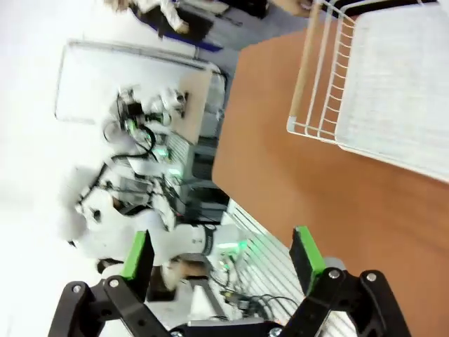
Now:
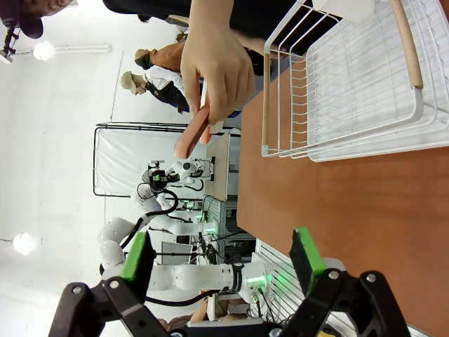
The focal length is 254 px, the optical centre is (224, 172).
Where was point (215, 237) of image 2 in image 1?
[179, 182]
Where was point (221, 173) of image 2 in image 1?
[194, 112]
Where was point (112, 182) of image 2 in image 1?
[76, 106]
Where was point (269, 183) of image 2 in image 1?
[266, 148]
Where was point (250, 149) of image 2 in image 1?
[244, 101]
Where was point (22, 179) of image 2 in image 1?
out of view
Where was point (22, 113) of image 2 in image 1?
out of view
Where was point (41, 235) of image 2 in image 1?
out of view
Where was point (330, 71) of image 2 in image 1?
[385, 51]
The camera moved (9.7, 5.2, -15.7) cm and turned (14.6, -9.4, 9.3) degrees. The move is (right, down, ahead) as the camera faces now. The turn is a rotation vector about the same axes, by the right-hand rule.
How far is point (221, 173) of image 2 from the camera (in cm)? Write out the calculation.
Match in image 1: (194, 112)
Lens distortion: small
With the camera's turn undone = (194, 112) rotated by (-14.6, 9.4, -9.3) degrees = (232, 180)
Parallax in x = 232 - 221 = 11 px
Pixels from centre = 232 - 224 = 8 px
Depth = (focal length * move right - pixels from centre * move ahead) / parallax = (254 * 9.7 - 8 * (-15.7)) / 11 = (2463.8 - (-125.6)) / 11 = 2589.4 / 11 = 235.4 cm
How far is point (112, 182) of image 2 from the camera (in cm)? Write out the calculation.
Match in image 1: (76, 106)
Lens distortion: too large to triangulate
Estimated depth ~ 354.6 cm
